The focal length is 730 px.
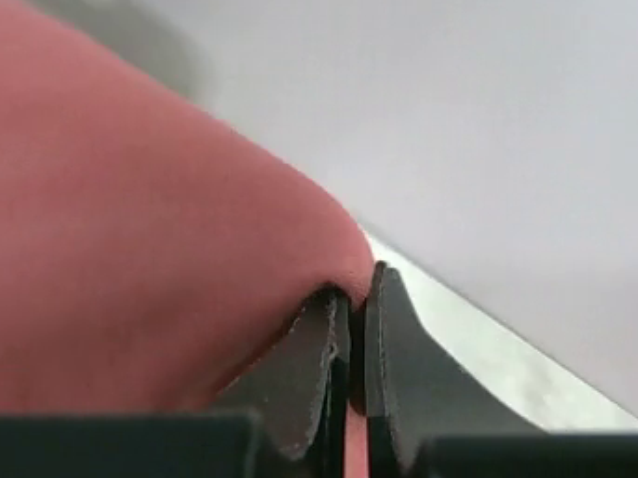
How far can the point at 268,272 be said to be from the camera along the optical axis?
140mm

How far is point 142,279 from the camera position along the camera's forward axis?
0.499 feet

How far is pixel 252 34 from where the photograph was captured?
1.951ft

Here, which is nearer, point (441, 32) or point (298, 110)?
point (441, 32)

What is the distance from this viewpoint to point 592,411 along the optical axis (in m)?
0.838

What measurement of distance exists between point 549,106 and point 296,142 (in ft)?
0.806

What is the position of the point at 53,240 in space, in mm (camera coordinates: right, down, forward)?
(-56, 0, 158)

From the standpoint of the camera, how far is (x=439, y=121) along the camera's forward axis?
1.947 ft

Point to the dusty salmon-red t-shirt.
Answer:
(4, 175)

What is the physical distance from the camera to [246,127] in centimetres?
69.6

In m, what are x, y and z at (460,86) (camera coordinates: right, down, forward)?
(0.110, -0.119, 0.555)

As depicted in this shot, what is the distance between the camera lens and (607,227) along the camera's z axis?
62.0 cm

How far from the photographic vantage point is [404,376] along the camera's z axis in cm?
9.0

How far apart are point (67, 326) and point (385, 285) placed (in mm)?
69

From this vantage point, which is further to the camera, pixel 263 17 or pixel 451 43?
pixel 263 17

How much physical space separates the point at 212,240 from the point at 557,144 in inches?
18.65

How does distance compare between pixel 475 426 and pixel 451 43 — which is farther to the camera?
pixel 451 43

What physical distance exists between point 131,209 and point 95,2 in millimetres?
520
